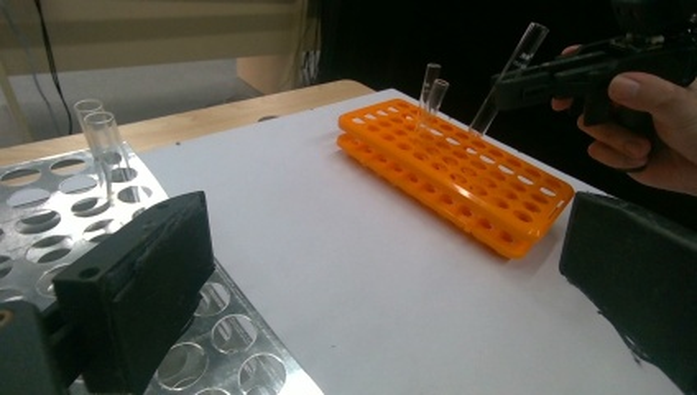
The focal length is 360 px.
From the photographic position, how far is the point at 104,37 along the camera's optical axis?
1.266m

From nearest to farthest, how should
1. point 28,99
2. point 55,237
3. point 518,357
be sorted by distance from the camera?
point 55,237, point 518,357, point 28,99

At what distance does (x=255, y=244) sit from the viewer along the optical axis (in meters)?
0.299

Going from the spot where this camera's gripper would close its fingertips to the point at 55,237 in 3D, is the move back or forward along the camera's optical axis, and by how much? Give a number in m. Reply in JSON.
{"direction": "forward", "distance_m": 0.069}

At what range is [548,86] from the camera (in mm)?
280

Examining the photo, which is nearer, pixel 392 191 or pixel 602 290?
pixel 602 290

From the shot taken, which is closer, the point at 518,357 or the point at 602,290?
the point at 602,290

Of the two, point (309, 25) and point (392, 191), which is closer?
point (392, 191)

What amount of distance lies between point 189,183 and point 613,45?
0.391 metres

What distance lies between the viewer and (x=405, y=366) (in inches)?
9.40

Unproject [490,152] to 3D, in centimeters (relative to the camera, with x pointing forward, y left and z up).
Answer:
(40.9, -16.3, 5.2)

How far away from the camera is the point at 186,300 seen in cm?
8.0

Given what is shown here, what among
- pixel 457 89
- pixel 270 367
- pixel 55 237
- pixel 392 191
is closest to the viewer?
pixel 270 367

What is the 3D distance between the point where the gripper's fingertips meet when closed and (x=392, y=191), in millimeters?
285

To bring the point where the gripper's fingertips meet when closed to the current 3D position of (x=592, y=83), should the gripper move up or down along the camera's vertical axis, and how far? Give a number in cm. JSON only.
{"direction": "up", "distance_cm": 8.6}

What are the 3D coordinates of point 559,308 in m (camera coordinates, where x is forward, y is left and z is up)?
(0.304, -0.181, -0.095)

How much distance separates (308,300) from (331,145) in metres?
0.234

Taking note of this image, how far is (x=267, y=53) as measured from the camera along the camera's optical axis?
68.37 inches

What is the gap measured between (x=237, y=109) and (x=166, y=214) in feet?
1.599

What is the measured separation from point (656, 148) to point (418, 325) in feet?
0.816

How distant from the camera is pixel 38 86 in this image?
4.086 ft

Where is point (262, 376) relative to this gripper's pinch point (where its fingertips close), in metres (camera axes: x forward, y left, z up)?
(0.035, 0.045, -0.072)

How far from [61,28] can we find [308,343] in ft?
4.816

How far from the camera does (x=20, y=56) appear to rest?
45.05 inches

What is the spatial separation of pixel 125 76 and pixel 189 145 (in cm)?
205.2

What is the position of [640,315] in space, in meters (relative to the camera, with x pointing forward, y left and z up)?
(0.073, -0.060, -0.024)

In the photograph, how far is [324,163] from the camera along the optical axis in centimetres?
41.5
